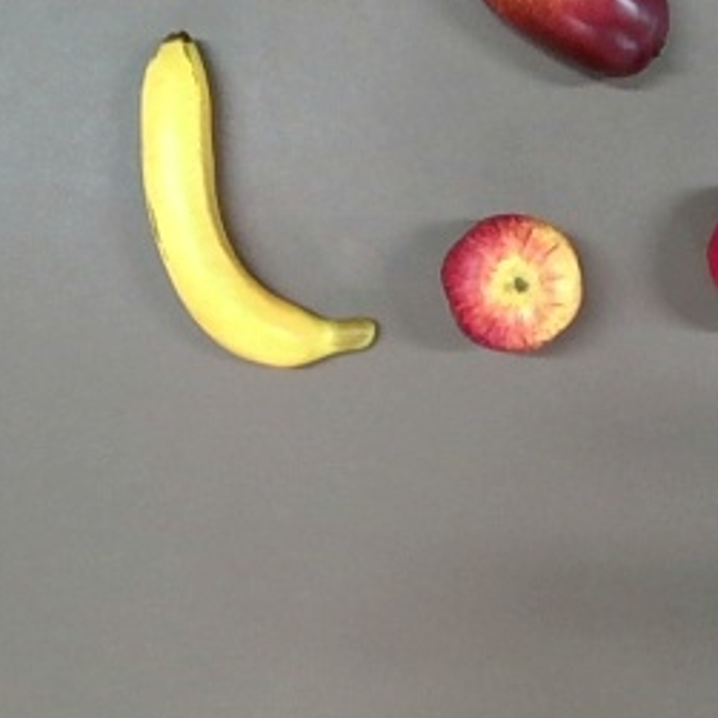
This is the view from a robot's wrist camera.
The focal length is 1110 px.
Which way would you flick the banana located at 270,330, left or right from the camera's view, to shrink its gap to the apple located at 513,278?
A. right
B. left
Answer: A
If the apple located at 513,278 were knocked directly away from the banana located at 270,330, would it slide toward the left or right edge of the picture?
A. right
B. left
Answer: A
